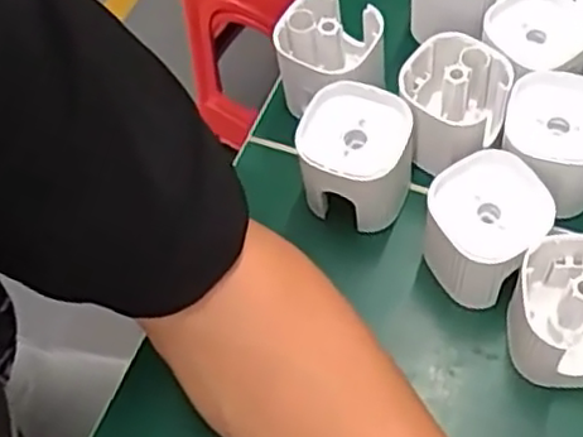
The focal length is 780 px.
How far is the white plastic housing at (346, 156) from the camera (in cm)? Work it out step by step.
Endpoints: (360, 82), (360, 232)
Actual span ~ 8.0 cm
Span in pixels = 232 - 82 = 150 px
Distance = focal length * actual span / span in pixels = 780 * 8.0 / 150 = 41.6 cm
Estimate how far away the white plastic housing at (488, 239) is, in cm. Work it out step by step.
Endpoints: (523, 161), (435, 278)
Actual span ~ 7.4 cm
Span in pixels = sqrt((523 - 435)**2 + (278 - 161)**2) = 146 px
Distance = focal length * actual span / span in pixels = 780 * 7.4 / 146 = 39.5 cm
